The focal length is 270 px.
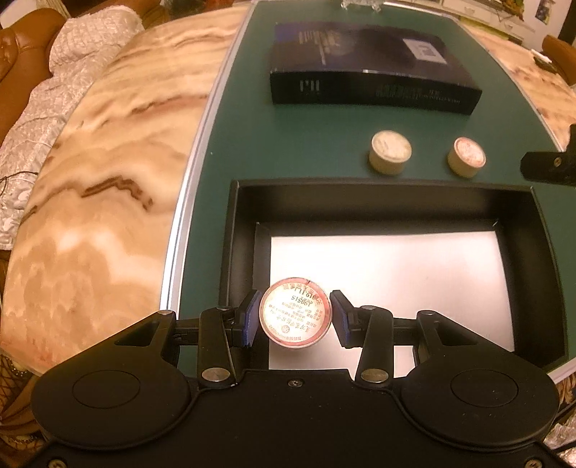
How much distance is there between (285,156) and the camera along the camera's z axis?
269 mm

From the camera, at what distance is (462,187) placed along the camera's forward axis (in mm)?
182

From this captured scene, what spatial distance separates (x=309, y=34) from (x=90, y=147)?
0.372 metres

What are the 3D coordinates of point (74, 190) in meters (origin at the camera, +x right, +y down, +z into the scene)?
(-0.314, -0.059, 0.286)

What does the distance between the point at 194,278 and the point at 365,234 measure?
0.152m

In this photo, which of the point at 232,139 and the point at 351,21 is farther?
the point at 351,21

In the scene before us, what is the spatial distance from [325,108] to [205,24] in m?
0.478

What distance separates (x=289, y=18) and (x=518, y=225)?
0.551 metres

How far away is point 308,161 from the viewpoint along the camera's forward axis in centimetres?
26.5

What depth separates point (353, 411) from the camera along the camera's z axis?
1.92 inches

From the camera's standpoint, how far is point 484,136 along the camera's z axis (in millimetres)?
280

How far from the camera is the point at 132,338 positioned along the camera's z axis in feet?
0.253

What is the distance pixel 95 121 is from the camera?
35.0cm

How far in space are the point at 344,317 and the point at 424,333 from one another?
38 mm

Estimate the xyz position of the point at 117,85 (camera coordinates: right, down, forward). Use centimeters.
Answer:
(-35.7, -29.6, 39.7)

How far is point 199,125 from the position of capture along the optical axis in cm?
29.3

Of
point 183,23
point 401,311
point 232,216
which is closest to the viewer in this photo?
point 232,216

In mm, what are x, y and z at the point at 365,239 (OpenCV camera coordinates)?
(61, 7, 225)

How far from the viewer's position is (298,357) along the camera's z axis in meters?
0.187

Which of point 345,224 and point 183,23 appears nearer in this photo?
point 345,224

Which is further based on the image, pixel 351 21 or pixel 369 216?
pixel 351 21

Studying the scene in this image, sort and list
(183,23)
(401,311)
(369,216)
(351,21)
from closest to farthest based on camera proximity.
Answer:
(401,311), (369,216), (351,21), (183,23)

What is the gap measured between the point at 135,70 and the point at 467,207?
24.19 inches
